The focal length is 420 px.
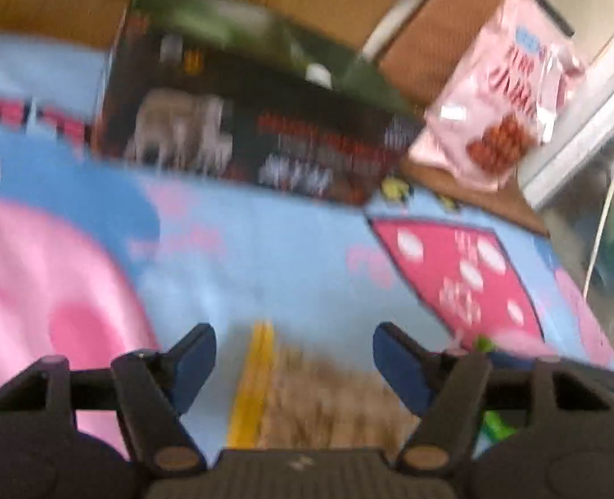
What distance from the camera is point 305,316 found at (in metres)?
0.211

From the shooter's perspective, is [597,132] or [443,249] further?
[597,132]

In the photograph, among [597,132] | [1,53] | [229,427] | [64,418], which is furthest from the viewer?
[597,132]

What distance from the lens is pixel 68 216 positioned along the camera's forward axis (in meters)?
0.170

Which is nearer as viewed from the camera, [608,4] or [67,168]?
[67,168]

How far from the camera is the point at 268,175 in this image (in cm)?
25.2

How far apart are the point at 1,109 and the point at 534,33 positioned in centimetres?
46.7

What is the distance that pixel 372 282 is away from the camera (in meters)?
0.259

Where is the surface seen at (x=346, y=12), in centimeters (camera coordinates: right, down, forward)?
(4.0, -23.5, 37.2)

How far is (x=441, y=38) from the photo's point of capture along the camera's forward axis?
1.352 feet

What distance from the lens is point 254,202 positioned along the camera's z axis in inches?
9.82

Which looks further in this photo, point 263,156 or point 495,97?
point 495,97

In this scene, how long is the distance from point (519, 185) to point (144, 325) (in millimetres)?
649

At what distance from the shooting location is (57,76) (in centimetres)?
22.7

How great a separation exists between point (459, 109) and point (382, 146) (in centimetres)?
20.5

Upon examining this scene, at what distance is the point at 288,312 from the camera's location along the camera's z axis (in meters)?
0.207

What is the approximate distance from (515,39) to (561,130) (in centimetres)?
34.7

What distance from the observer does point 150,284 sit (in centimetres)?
17.4

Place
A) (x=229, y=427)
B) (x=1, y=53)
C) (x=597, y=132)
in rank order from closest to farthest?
(x=229, y=427), (x=1, y=53), (x=597, y=132)

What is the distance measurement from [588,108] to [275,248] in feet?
2.137

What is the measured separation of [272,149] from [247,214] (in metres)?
0.040

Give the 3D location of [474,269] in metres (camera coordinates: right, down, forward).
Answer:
(0.146, 0.018, 0.348)

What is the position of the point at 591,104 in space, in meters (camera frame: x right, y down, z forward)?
(0.486, -0.241, 0.570)
